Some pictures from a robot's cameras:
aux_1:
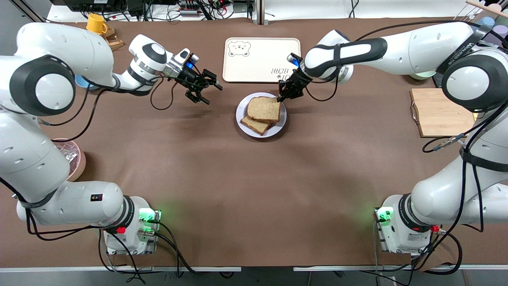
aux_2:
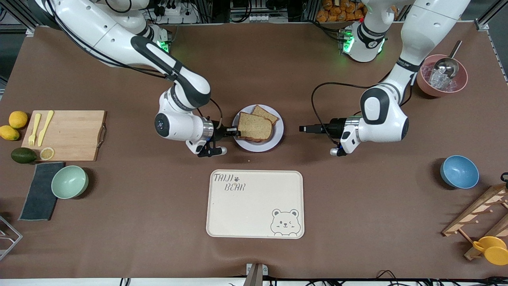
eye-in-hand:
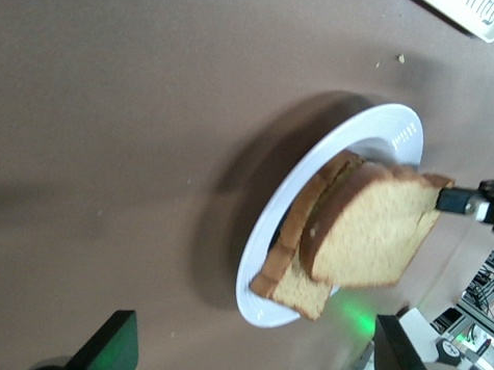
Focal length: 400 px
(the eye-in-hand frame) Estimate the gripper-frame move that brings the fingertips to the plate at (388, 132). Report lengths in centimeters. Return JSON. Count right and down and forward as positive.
{"right_cm": 9.4, "down_cm": -8.9, "forward_cm": 16.4}

